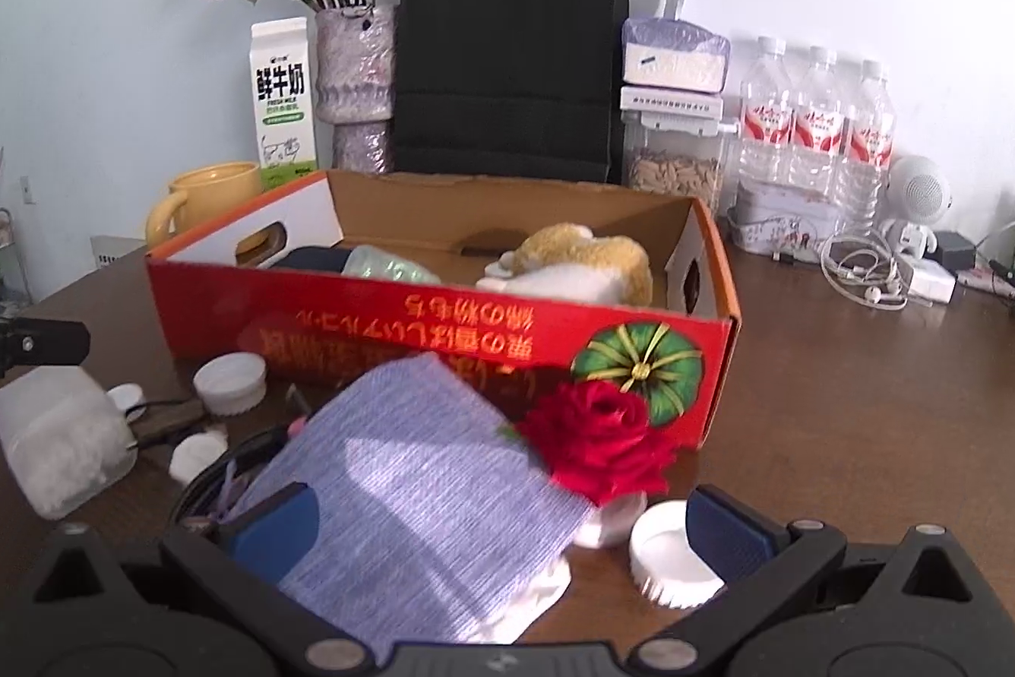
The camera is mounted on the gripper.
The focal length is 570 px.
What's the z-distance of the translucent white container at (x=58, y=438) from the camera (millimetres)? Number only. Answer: 192
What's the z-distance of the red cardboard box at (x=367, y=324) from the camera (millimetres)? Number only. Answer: 267
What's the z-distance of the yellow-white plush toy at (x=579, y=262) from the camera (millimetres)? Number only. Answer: 323
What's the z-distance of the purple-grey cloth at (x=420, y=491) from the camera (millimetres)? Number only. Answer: 186
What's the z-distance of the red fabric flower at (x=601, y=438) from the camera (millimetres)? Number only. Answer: 204
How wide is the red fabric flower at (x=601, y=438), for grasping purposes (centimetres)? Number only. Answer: 6
